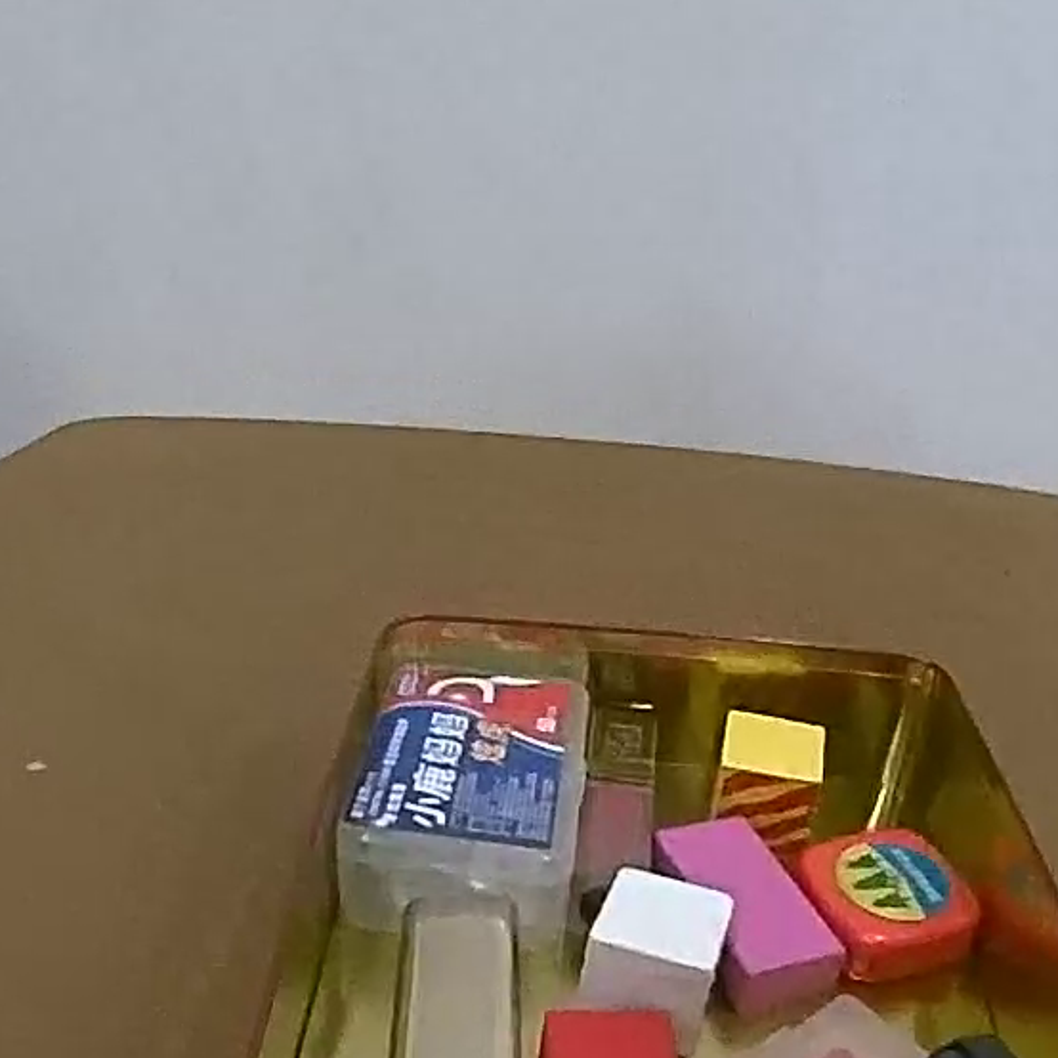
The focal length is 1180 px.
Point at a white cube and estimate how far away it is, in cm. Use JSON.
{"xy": [654, 946], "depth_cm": 26.3}
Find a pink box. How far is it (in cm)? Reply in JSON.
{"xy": [782, 955], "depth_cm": 28.0}
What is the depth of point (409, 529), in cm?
54.2
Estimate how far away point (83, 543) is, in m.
0.528
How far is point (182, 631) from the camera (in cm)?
45.9
